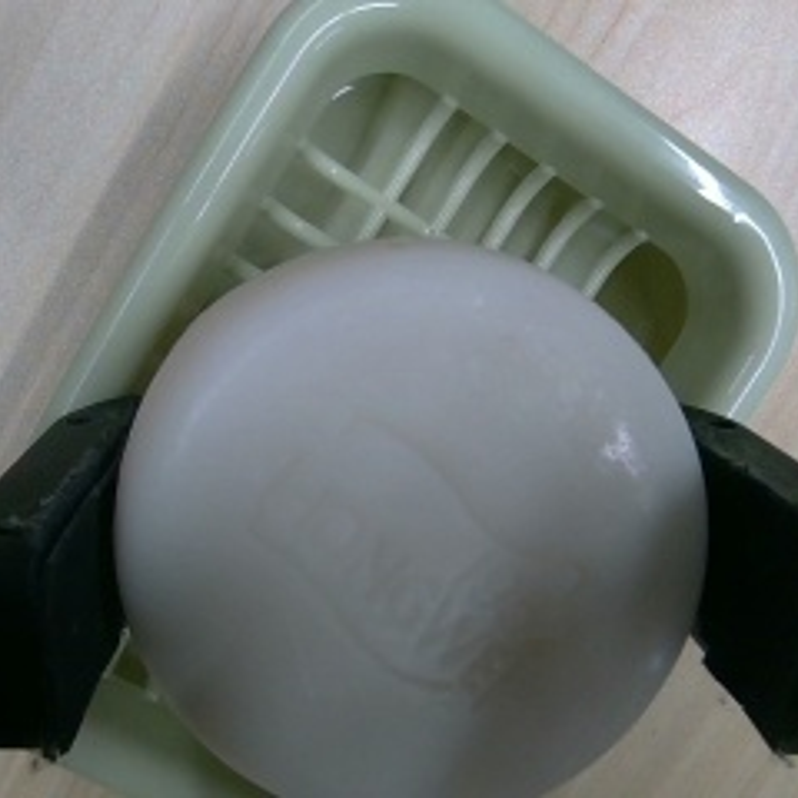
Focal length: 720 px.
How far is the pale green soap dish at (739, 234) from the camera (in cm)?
9.9
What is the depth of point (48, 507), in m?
0.068
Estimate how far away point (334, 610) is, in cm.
7.2
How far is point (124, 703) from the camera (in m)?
0.112
